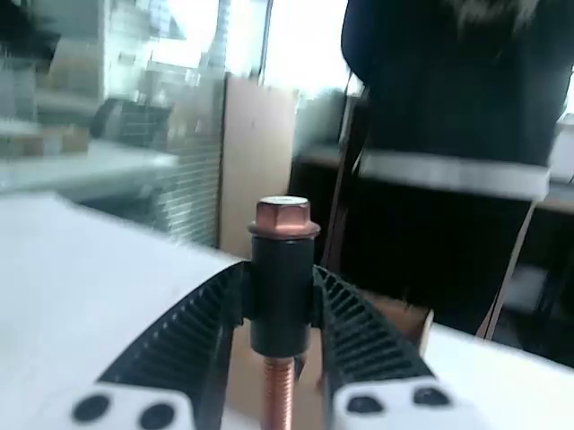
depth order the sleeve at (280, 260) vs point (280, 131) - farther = Point (280, 131)
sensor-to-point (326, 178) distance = 181.1cm
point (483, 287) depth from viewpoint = 87.2cm
